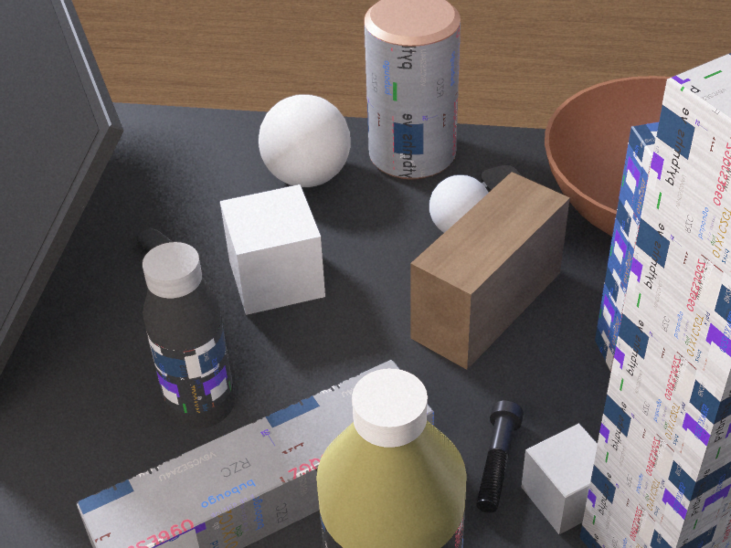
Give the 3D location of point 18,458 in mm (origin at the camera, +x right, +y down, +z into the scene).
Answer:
(-202, 107, 637)

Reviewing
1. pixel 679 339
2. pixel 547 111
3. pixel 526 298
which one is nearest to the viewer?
pixel 679 339

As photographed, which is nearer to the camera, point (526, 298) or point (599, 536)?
point (599, 536)

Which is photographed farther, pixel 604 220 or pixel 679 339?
pixel 604 220

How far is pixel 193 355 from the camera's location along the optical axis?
0.60 meters

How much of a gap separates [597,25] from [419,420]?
2296mm

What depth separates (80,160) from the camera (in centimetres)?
56.7

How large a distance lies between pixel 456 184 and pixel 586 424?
19.0cm

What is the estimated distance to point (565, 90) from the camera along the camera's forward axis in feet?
7.82

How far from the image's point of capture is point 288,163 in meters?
0.77

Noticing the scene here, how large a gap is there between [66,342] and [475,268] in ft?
0.88

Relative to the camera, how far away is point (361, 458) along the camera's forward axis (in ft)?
1.46

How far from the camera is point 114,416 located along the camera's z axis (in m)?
0.66

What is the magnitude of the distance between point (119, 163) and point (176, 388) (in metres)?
0.27

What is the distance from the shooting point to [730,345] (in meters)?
0.41

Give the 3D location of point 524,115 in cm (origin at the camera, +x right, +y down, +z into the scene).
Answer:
(33.7, -33.7, 232.1)

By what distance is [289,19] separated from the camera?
103.61 inches

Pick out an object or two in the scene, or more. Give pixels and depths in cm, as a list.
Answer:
- bolt (498,453): 61.1 cm
- cube (273,248): 68.3 cm
